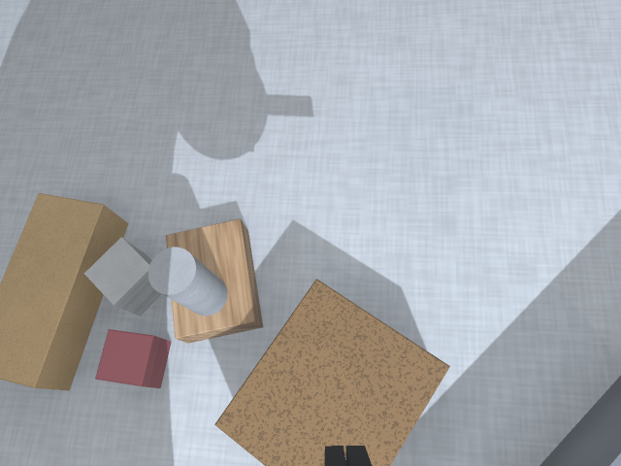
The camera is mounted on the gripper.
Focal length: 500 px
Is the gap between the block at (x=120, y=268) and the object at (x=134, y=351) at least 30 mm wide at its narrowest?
no

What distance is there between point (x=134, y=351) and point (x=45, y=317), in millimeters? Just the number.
61

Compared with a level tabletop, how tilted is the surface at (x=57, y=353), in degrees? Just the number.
90

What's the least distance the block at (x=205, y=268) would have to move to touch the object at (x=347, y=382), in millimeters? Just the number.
25

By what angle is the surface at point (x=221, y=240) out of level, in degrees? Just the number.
0

